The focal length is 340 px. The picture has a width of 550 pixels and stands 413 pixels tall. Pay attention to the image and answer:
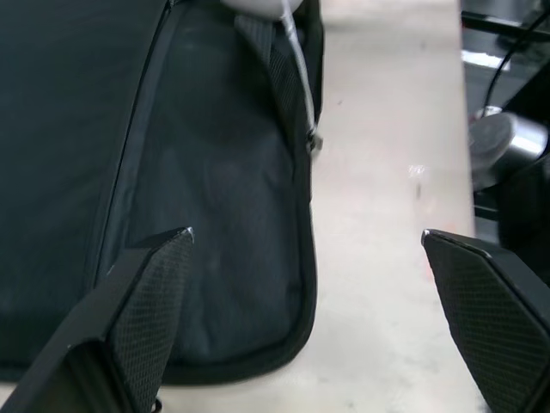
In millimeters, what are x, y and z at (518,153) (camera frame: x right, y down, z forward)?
(254, -55, 349)

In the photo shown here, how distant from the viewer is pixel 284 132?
0.709 feet

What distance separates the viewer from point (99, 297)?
6.4 cm

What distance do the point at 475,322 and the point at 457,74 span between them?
0.260 metres

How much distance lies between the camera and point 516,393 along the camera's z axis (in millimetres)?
63

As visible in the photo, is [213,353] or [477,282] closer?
[477,282]

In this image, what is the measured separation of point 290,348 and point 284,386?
0.057ft

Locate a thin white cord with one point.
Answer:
(302, 64)

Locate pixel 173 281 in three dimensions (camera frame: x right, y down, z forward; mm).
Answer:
(-25, 19, 84)

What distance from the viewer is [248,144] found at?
0.209 m

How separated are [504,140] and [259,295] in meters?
0.310

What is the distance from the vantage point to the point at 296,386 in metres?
0.152

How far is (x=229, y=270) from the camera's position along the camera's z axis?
0.178 metres

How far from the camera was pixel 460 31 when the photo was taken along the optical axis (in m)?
0.297

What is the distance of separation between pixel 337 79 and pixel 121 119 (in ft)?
0.524

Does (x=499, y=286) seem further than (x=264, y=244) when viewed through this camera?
No

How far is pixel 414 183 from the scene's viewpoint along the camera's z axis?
20.9 centimetres

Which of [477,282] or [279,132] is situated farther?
[279,132]
